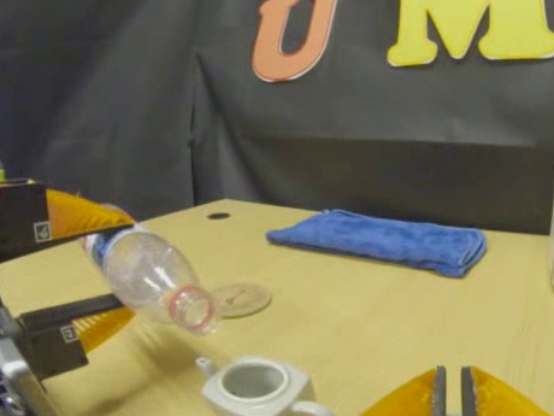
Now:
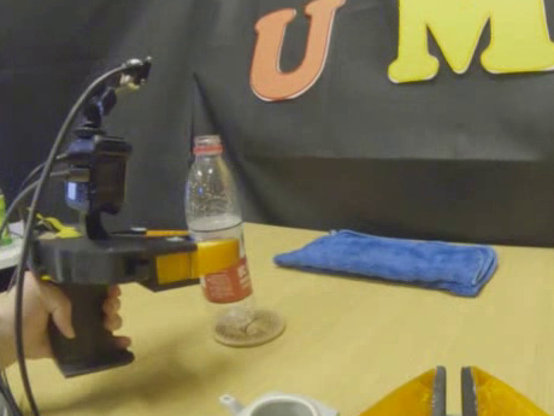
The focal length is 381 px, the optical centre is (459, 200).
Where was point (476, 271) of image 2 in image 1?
[464, 253]
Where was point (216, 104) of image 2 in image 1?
[217, 83]
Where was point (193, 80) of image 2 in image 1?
[196, 60]
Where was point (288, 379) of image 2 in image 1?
[270, 349]
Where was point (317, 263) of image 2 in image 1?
[308, 240]
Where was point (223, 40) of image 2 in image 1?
[227, 22]
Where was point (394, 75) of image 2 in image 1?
[393, 59]
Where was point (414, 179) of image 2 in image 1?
[409, 162]
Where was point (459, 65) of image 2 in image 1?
[457, 51]
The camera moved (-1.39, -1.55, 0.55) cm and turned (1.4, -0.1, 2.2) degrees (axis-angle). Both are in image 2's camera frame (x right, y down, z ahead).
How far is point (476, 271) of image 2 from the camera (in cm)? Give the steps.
Same point in image 1: (464, 253)
Lens distortion: too large to triangulate
Depth by eye ≈ 55.4 cm
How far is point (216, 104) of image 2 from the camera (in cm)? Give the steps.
Same point in image 1: (217, 83)
Lens distortion: too large to triangulate
Depth by eye ≈ 94.8 cm
